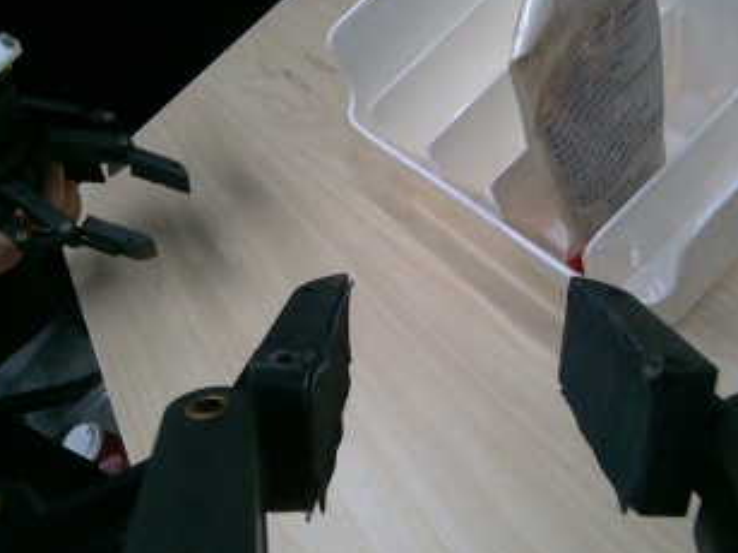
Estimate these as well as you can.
<question>Range to the pouch @ (594, 121) in centimetres? Round it.</question>
<answer>19</answer>
<question>Along the camera's viewing axis, how much farther is the surface at (256, 313) than the surface at (698, 450) in centimetres? Round it.</question>
<answer>29</answer>
<question>is the surface at (472, 25) more distant from the lens than the surface at (203, 431)
Answer yes or no.</question>
<answer>Yes</answer>
